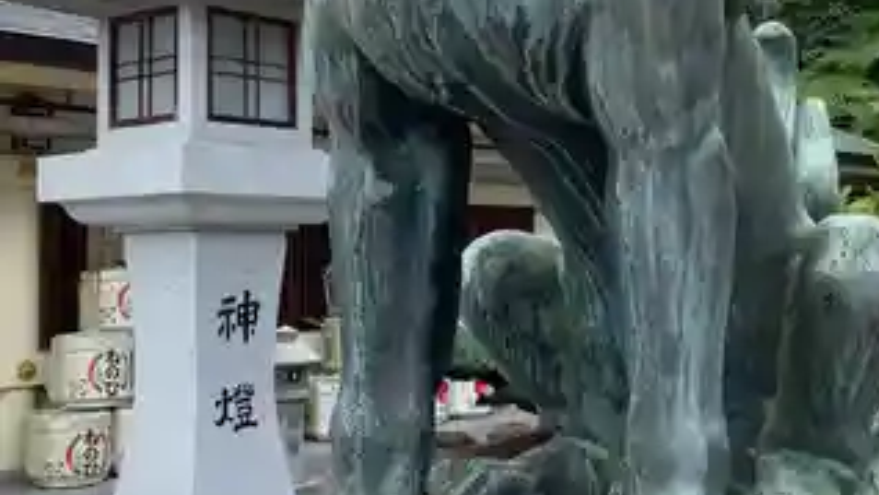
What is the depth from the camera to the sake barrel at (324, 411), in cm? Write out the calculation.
Edge pixels: (324, 373), (320, 441)
True size across the line of sight ~ 39.5 cm
Apparent size = sqrt((324 - 320)**2 + (441 - 373)**2) = 68 px
Focal length ~ 1290 px
Distance = focal length * true size / apparent size = 1290 * 39.5 / 68 = 749.3 cm
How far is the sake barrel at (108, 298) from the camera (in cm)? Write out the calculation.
Edge pixels: (104, 269), (104, 329)
True size across the line of sight ~ 32.1 cm
Apparent size = 329 - 269 = 60 px
Distance = focal length * true size / apparent size = 1290 * 32.1 / 60 = 690.1 cm
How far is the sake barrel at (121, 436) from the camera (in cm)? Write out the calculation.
Edge pixels: (121, 406), (119, 476)
True size across the line of sight ~ 36.3 cm
Apparent size = sqrt((121 - 119)**2 + (476 - 406)**2) = 70 px
Distance = focal length * true size / apparent size = 1290 * 36.3 / 70 = 669.0 cm
